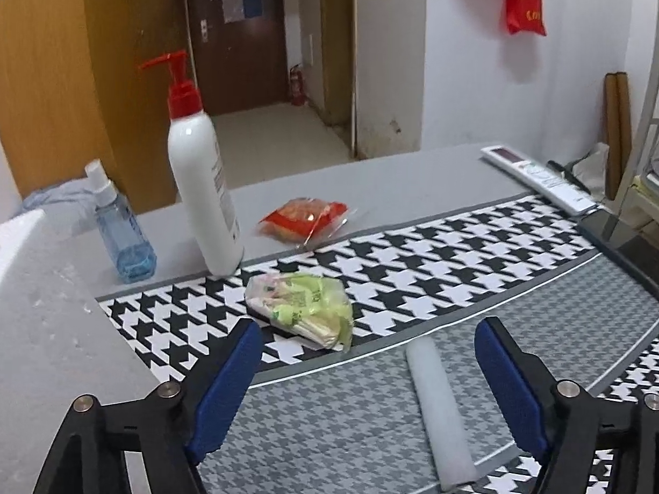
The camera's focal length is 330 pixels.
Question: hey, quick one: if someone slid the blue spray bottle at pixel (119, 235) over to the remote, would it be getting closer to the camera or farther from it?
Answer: farther

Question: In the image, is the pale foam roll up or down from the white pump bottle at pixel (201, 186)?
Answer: down

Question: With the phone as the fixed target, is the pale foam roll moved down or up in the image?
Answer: up

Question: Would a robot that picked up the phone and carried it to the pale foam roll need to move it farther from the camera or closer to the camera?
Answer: closer

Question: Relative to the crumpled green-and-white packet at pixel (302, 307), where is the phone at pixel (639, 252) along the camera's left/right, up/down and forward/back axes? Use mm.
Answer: 359 mm right / 30 mm up / 55 mm forward

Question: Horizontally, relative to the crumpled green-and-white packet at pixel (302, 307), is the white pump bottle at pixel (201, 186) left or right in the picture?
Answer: left

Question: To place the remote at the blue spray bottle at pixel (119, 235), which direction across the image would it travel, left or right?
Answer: left

